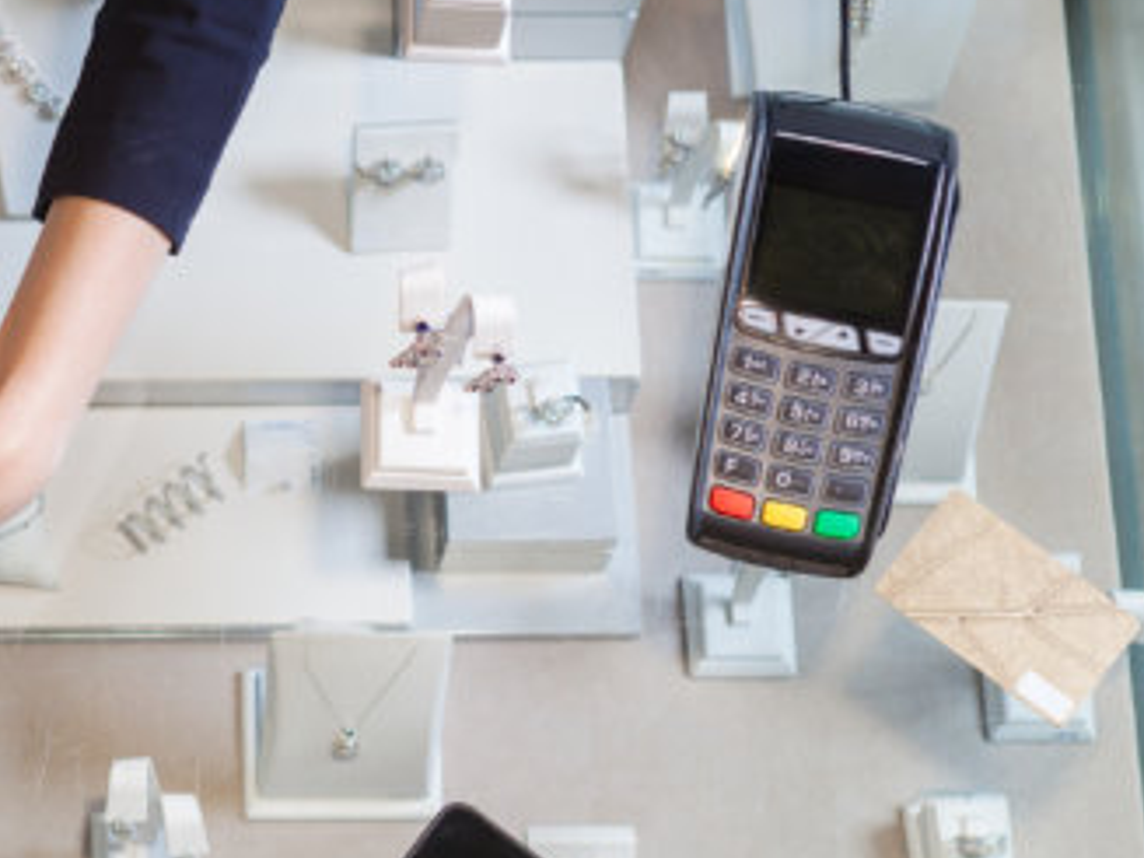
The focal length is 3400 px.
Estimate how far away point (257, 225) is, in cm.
134.3
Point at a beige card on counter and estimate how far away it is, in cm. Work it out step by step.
Pixel: (1009, 607)
Edges: (911, 541), (1103, 674)
Size in the image = √((1103 - 911)² + (674 - 541)²) = 234 px
Physical size ≈ 8.9 cm
Distance = focal length · physical size / size in the image = 3400 · 8.9 / 234 = 129.3 cm
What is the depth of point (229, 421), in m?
1.333
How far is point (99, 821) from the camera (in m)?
1.297
